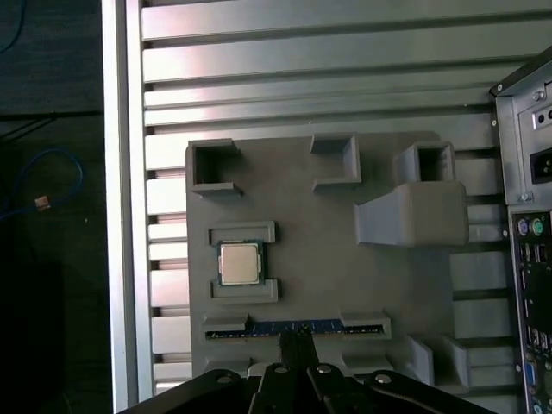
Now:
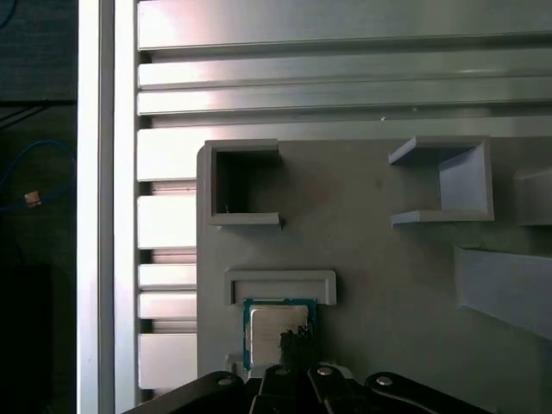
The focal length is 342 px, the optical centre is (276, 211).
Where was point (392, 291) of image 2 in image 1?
[313, 234]
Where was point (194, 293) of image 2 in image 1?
[185, 242]
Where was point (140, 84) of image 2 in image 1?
[145, 105]
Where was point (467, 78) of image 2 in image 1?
[362, 94]
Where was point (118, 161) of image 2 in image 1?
[133, 157]
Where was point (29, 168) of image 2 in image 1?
[39, 175]
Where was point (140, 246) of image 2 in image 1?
[149, 212]
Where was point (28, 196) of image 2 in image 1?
[37, 200]
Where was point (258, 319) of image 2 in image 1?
[226, 253]
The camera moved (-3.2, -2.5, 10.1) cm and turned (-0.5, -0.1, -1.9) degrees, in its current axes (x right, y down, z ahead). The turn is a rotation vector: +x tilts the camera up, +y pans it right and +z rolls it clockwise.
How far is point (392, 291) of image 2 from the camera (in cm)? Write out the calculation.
In image 1: (313, 234)
Lens distortion: small
With the camera's turn undone = (313, 234) rotated by (0.5, 0.1, 1.9) degrees = (313, 232)
Parallax in x = 313 - 392 = -79 px
Pixels from centre = 313 - 276 = 37 px
Depth = (focal length * move right - pixels from centre * move ahead) / parallax = (342 * (-3.2) - 37 * 10.1) / (-79) = (-1094.4 - 373.7) / (-79) = -1468.1 / (-79) = 18.6 cm
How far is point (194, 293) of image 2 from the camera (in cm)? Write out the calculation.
In image 1: (185, 242)
Lens distortion: small
With the camera's turn undone = (185, 242) rotated by (0.5, 0.1, 1.9) degrees = (185, 236)
Parallax in y = 236 - 293 = -57 px
Pixels from centre = 236 - 211 = 25 px
Depth = (focal length * move down - pixels from centre * move ahead) / parallax = (342 * (-2.5) - 25 * 10.1) / (-57) = (-855 - 252.5) / (-57) = -1107.5 / (-57) = 19.4 cm
